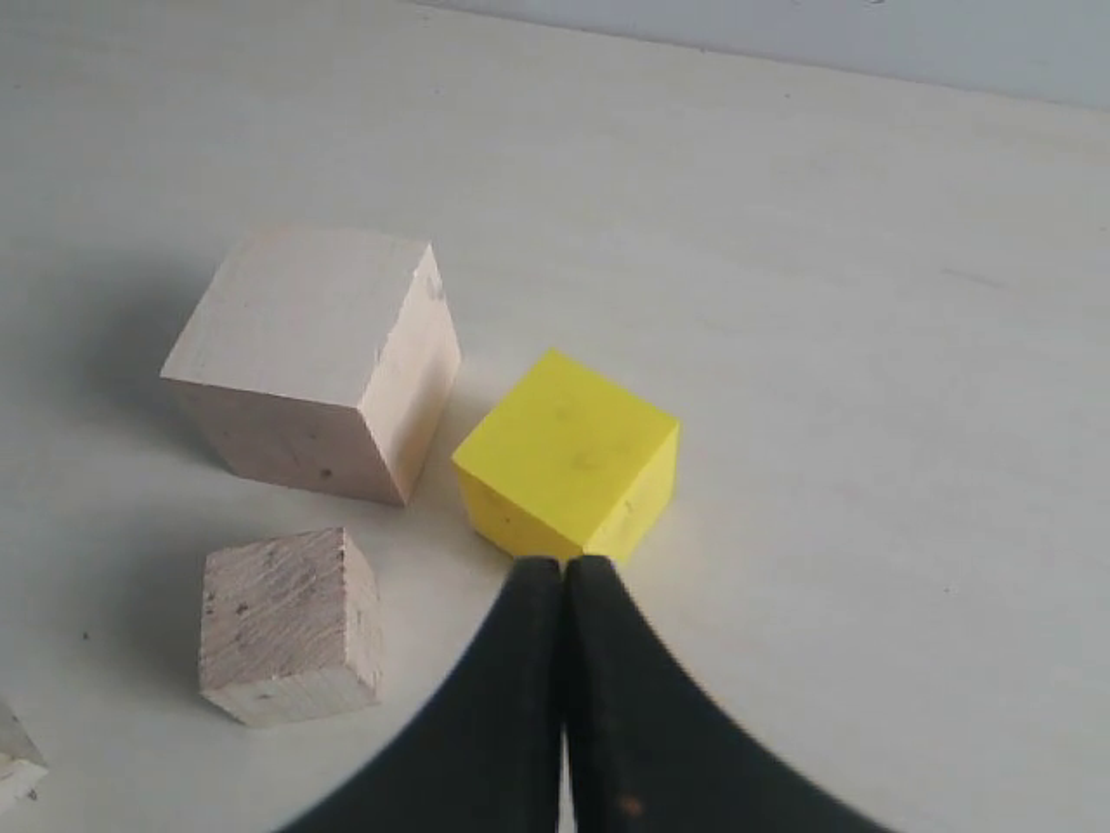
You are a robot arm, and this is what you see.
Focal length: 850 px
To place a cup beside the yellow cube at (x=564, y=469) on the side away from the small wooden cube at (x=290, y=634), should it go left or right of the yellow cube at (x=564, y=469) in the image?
right
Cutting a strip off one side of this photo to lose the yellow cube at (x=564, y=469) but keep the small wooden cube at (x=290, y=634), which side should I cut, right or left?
right
